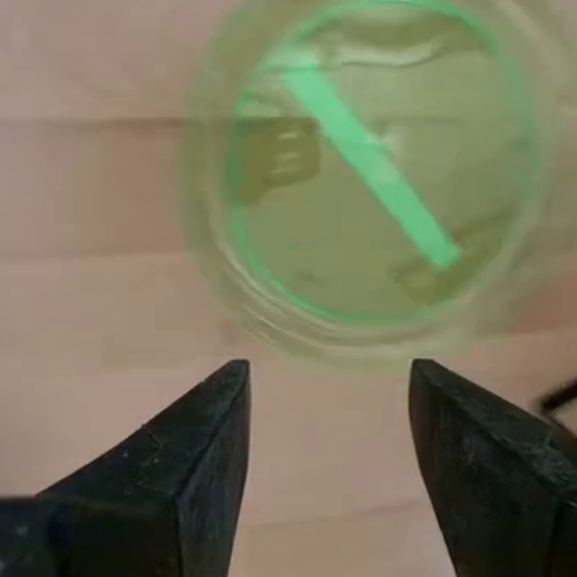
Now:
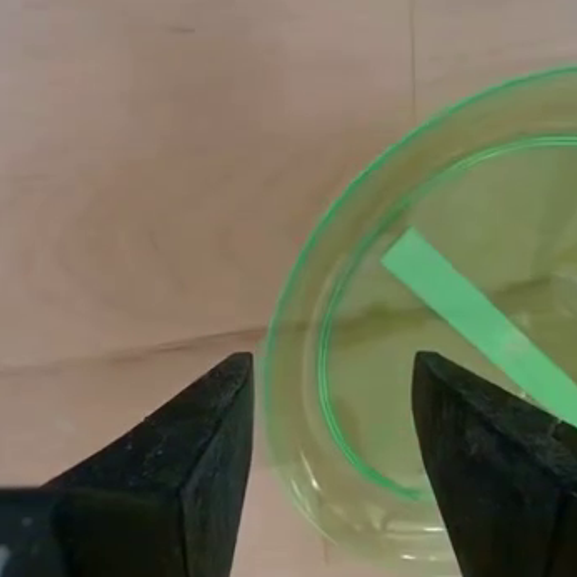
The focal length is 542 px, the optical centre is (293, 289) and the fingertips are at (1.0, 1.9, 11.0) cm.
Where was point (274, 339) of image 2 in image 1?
[189, 135]
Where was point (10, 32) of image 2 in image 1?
out of view
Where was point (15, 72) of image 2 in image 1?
out of view
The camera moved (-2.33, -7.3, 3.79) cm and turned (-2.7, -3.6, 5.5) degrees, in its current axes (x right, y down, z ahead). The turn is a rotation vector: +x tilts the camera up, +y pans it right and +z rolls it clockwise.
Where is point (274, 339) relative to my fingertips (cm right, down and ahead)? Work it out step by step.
In image 1: (189, 135)
Lens distortion: small
Corrected for the turn = (189, 135) rotated by (2.7, 3.6, -5.5) degrees = (207, 118)
Parallax in y = 118 − 339 = -221 px
Pixels from centre = 118 − 289 = -171 px
Depth = (focal length × move down − pixels from centre × move ahead) ÷ parallax = (542 × (-7.3) − (-171) × 3.79) ÷ (-221) = (-3956.6 − (-648.09)) ÷ (-221) = -3308.51 ÷ (-221) = 15.0 cm
Right of the camera = (x − centre x) × depth ÷ focal length = (274 − 293) × 15.0 ÷ 542 = -0.5 cm
Down from the camera = (y − centre y) × depth ÷ focal length = (339 − 289) × 15.0 ÷ 542 = 1.4 cm
Offset = (right, down, depth) − fingertips = (-0.5, 1.4, 15.0) − (1.0, 1.9, 11.0) = (-1.5, -0.5, 4.0) cm
Between the fingers? no
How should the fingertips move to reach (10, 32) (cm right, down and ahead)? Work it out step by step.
In image 1: out of view, so can't triangulate
Estimated depth ≈ 10.8 cm
Right of the camera = (x − centre x) × depth ÷ focal length = (10 − 293) × 10.8 ÷ 542 = -5.6 cm
Down from the camera = (y − centre y) × depth ÷ focal length = (32 − 289) × 10.8 ÷ 542 = -5.1 cm
Offset = (right, down, depth) − fingertips = (-5.6, -5.1, 10.8) − (1.0, 1.9, 11.0) = (-6.6, -7.0, -0.2) cm
Between the fingers? no
